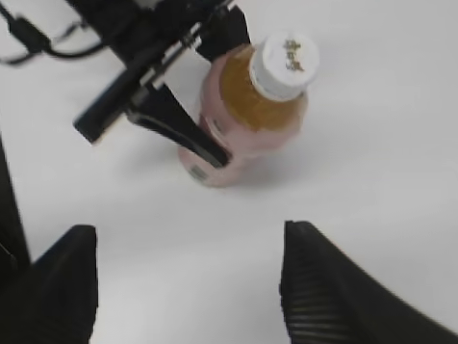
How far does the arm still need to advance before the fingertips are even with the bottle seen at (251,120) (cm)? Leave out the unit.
14.7

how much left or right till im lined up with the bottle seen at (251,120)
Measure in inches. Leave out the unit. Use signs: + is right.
+1.4

